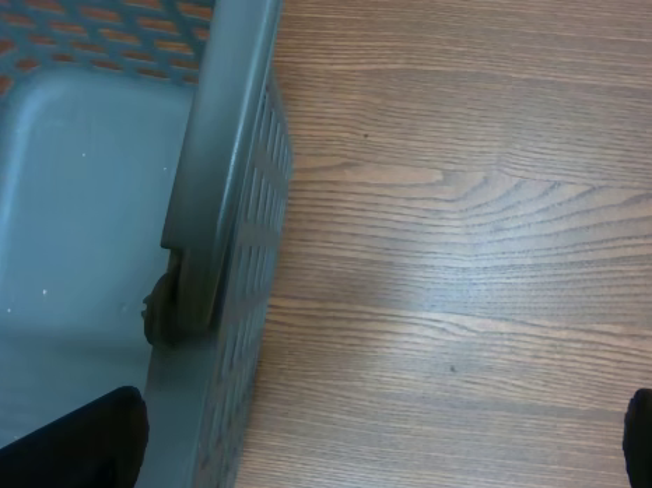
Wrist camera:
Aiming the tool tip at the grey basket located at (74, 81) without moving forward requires 10 inches left and 1 inch up.
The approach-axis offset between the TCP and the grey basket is 13 inches.
